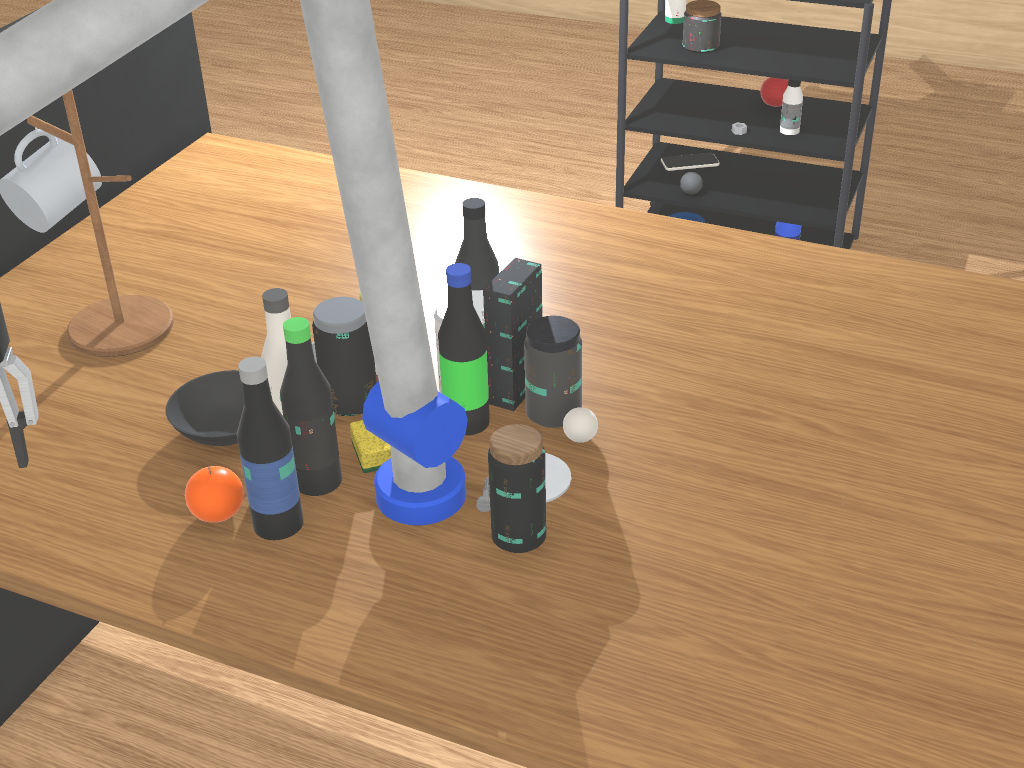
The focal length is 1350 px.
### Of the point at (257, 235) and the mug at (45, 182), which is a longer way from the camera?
point at (257, 235)

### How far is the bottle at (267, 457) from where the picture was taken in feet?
5.0

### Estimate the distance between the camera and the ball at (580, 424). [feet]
5.6

